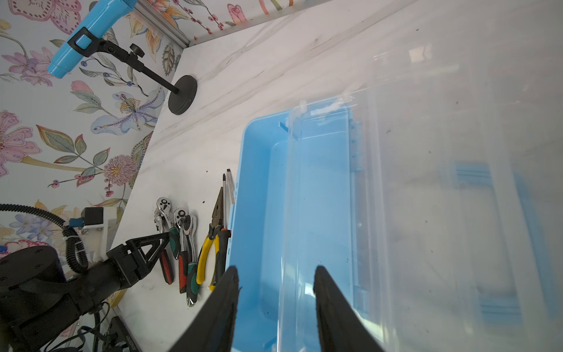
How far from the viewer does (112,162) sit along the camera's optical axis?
1.985 feet

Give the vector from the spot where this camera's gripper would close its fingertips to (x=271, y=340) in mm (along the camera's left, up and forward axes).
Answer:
(1, -139, 135)

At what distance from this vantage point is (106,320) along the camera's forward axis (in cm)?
46.1

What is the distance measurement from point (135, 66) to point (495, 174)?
65.3 centimetres

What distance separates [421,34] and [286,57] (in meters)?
0.219

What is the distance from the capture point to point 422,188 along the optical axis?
0.221 metres

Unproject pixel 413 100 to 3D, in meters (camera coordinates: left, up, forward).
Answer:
(-0.176, 0.078, 0.249)

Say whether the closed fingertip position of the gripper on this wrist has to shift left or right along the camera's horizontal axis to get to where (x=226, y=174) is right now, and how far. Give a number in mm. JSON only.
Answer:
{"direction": "left", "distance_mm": 94}

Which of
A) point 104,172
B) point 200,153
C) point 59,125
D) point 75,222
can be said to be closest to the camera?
point 75,222

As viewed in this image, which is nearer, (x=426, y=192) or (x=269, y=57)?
(x=426, y=192)

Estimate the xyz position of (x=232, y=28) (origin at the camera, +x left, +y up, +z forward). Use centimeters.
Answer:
(12.0, 37.1, 56.8)

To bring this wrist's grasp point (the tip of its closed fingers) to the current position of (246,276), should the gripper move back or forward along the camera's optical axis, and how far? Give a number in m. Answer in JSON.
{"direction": "forward", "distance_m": 0.172}

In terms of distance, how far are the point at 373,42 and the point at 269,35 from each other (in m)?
0.232

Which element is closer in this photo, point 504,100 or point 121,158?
point 504,100

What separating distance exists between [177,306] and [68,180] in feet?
1.509

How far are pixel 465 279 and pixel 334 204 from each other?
0.137m

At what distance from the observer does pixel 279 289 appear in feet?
0.893

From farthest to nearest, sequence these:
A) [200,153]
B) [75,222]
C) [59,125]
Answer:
[59,125], [200,153], [75,222]

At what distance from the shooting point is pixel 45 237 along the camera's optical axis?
20.11 inches

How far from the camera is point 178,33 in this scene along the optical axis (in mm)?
665

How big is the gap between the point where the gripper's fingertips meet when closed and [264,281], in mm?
221

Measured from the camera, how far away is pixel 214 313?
0.217 feet

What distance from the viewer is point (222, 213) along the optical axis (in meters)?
0.366

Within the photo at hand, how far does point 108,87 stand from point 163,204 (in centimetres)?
38.3

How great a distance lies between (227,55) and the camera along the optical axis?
511 mm

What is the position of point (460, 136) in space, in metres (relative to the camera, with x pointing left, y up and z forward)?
(-0.204, 0.030, 0.214)

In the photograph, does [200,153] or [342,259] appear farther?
[200,153]
